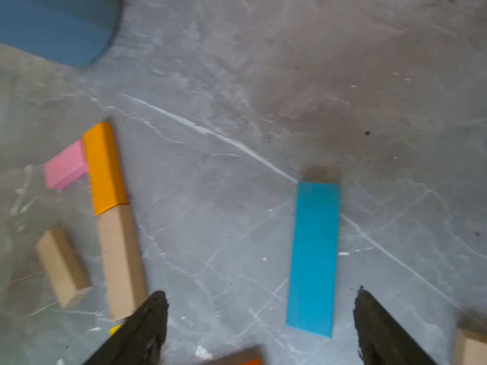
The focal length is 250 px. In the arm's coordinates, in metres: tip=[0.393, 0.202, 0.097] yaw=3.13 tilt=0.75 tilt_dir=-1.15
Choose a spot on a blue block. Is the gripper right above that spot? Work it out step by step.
Blue block: pixel (314, 252)
Spot straight below the gripper: (298, 269)
Offset right in the image: about 0.011 m
Offset up in the image: about 0.011 m
Image right, in the arm's axes = (cos(yaw), sin(yaw)) = (cos(3.13), sin(3.13)) = (-1.000, 0.012)
Image up, in the arm's axes = (-sin(yaw), cos(yaw)) = (-0.012, -1.000)
Move = offset right * image right + offset up * image up = 0.011 * (-1.000, 0.012) + 0.011 * (-0.012, -1.000) = (-0.011, -0.011) m
New position = tip + move = (0.393, 0.202) + (-0.011, -0.011) = (0.382, 0.191) m
Distance to move = sqrt((-0.011)^2 + (-0.011)^2) = 0.016 m
Lined up (within 0.02 m)? 0.016 < 0.02, so yes
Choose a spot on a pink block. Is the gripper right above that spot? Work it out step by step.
Pink block: pixel (67, 166)
Spot straight below the gripper: (298, 269)
Offset right in the image: about -0.254 m
Offset up in the image: about 0.083 m
Image right, in the arm's axes = (cos(yaw), sin(yaw)) = (cos(3.13), sin(3.13)) = (-1.000, 0.012)
Image up, in the arm's axes = (-sin(yaw), cos(yaw)) = (-0.012, -1.000)
Move = offset right * image right + offset up * image up = -0.254 * (-1.000, 0.012) + 0.083 * (-0.012, -1.000) = (0.253, -0.086) m
New position = tip + move = (0.393, 0.202) + (0.253, -0.086) = (0.646, 0.116) m
Distance to move = sqrt(0.253^2 + (-0.086)^2) = 0.267 m
Lined up (within 0.02 m)? 0.267 >= 0.02, so no
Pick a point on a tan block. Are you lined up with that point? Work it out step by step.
Tan block: pixel (64, 270)
Spot straight below the gripper: (298, 269)
Offset right in the image: about -0.239 m
Offset up in the image: about -0.018 m
Image right, in the arm's axes = (cos(yaw), sin(yaw)) = (cos(3.13), sin(3.13)) = (-1.000, 0.012)
Image up, in the arm's axes = (-sin(yaw), cos(yaw)) = (-0.012, -1.000)
Move = offset right * image right + offset up * image up = -0.239 * (-1.000, 0.012) + (-0.018) * (-0.012, -1.000) = (0.239, 0.015) m
New position = tip + move = (0.393, 0.202) + (0.239, 0.015) = (0.632, 0.217) m
Distance to move = sqrt(0.239^2 + 0.015^2) = 0.239 m
Lined up (within 0.02 m)? 0.239 >= 0.02, so no
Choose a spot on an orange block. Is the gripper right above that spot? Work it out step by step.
Orange block: pixel (99, 138)
Spot straight below the gripper: (298, 269)
Offset right in the image: about -0.206 m
Offset up in the image: about 0.107 m
Image right, in the arm's axes = (cos(yaw), sin(yaw)) = (cos(3.13), sin(3.13)) = (-1.000, 0.012)
Image up, in the arm's axes = (-sin(yaw), cos(yaw)) = (-0.012, -1.000)
Move = offset right * image right + offset up * image up = -0.206 * (-1.000, 0.012) + 0.107 * (-0.012, -1.000) = (0.205, -0.109) m
New position = tip + move = (0.393, 0.202) + (0.205, -0.109) = (0.598, 0.093) m
Distance to move = sqrt(0.205^2 + (-0.109)^2) = 0.232 m
Lined up (within 0.02 m)? 0.232 >= 0.02, so no
